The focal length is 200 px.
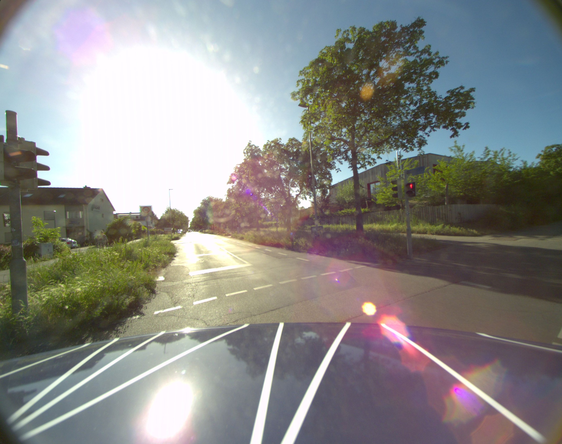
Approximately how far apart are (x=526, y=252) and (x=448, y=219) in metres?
7.88

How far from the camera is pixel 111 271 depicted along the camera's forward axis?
6566 millimetres

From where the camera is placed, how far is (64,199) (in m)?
29.5

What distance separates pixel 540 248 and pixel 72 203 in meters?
46.5

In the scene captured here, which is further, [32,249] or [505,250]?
[32,249]

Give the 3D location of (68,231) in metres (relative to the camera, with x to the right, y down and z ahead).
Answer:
(-31.38, 1.06, 28.96)

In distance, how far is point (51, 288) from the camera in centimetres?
463

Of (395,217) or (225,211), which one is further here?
(225,211)

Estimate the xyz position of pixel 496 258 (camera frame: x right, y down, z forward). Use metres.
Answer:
(7.75, 1.24, 7.14)

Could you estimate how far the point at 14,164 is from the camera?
2872 mm

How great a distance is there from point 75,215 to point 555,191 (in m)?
64.2

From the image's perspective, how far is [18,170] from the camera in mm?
2982

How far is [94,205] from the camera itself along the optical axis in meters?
31.5

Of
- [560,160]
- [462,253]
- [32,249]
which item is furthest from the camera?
[560,160]

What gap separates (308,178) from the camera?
16580 mm

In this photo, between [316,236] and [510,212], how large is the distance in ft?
50.0

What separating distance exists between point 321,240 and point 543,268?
6924 millimetres

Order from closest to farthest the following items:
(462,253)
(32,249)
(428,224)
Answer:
1. (462,253)
2. (32,249)
3. (428,224)

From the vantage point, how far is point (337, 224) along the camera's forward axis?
2524 cm

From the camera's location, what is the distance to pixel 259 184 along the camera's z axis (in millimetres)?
20442

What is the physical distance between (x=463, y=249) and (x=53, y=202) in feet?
149

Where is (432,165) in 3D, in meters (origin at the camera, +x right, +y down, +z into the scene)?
(16.80, -6.54, 22.08)
